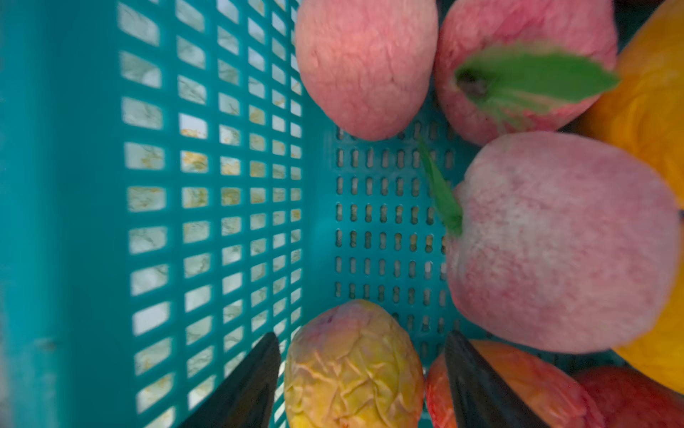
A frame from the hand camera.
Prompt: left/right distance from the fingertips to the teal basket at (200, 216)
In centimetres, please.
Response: For the teal basket at (200, 216): 5.3 cm to the left.

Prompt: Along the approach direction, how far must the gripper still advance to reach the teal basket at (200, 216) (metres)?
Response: 0.007 m more.

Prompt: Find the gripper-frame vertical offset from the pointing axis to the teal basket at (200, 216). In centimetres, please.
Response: The up/down offset of the teal basket at (200, 216) from the tool axis, in the end effector's frame, is 5.0 cm up.

